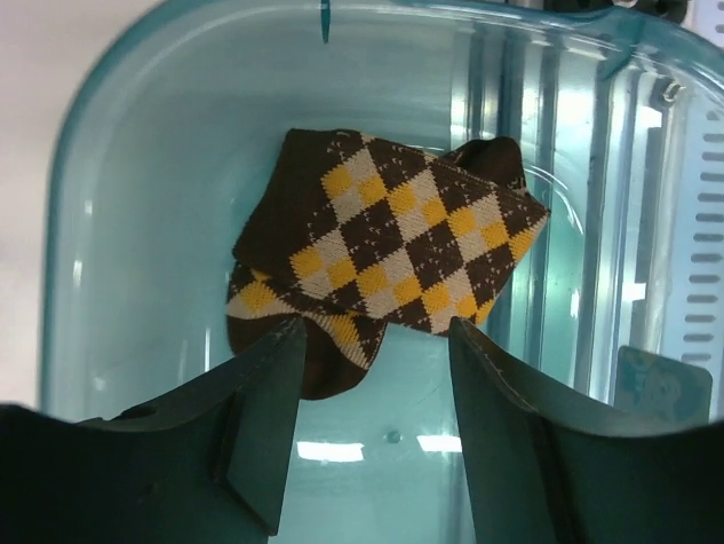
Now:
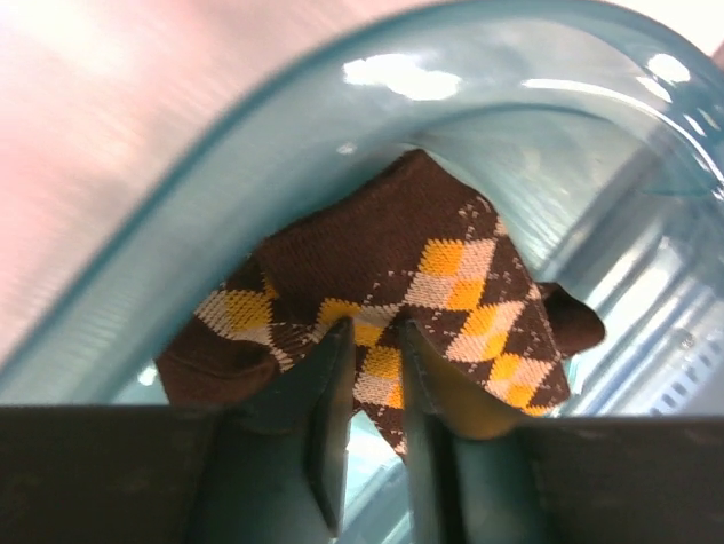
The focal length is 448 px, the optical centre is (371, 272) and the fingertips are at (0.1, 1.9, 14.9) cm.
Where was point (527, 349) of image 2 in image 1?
[465, 197]
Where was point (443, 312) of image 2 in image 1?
[365, 211]
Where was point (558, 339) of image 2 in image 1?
[480, 173]
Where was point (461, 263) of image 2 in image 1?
[351, 175]
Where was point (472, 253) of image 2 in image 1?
[354, 164]
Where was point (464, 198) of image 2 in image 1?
[327, 140]
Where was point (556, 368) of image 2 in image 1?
[500, 194]
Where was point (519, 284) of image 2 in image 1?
[411, 159]
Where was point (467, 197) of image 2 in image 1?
[328, 138]
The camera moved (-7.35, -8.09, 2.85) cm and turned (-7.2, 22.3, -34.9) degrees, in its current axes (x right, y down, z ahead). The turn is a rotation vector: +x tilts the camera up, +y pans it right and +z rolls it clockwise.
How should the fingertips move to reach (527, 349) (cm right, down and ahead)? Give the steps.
Same point in image 1: (465, 197)
Lens distortion: small
Without the rotation = (465, 197) rotated by (7.2, -22.3, 34.9) degrees = (342, 159)
Disparity in y = 159 - 349 = -190 px
Pixels from centre = 159 - 272 = -113 px
Depth = (focal length · move down - pixels from centre · move ahead) / disparity = (448 · (-8.09) - (-113) · 2.85) / (-190) = (-3624.32 - (-322.05)) / (-190) = -3302.27 / (-190) = 17.4 cm
Right of the camera = (x - centre x) · depth / focal length = (527 - 371) · 17.4 / 448 = 6.1 cm
Down from the camera = (y - centre y) · depth / focal length = (349 - 272) · 17.4 / 448 = 3.0 cm
From the fingertips = (right, down, depth) - fingertips = (6.1, 3.0, 17.4) - (0.1, 1.9, 14.9) = (6.0, 1.1, 2.5) cm
If I closed now, would that point be between the fingertips? no
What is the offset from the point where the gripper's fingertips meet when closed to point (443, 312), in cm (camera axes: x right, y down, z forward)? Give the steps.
Same point in image 1: (365, 211)
Lens distortion: small
Without the rotation = (365, 211) rotated by (7.2, -22.3, 34.9) degrees = (249, 102)
Disparity in y = 102 - 312 = -210 px
Pixels from centre = 102 - 272 = -170 px
Depth = (focal length · move down - pixels from centre · move ahead) / disparity = (448 · (-8.09) - (-170) · 2.85) / (-210) = (-3624.32 - (-484.5)) / (-210) = -3139.82 / (-210) = 15.0 cm
Right of the camera = (x - centre x) · depth / focal length = (443 - 371) · 15.0 / 448 = 2.4 cm
Down from the camera = (y - centre y) · depth / focal length = (312 - 272) · 15.0 / 448 = 1.3 cm
From the fingertips = (right, down, depth) - fingertips = (2.4, 1.3, 15.0) - (0.1, 1.9, 14.9) = (2.3, -0.6, 0.1) cm
If I closed now, would that point be between the fingertips? maybe
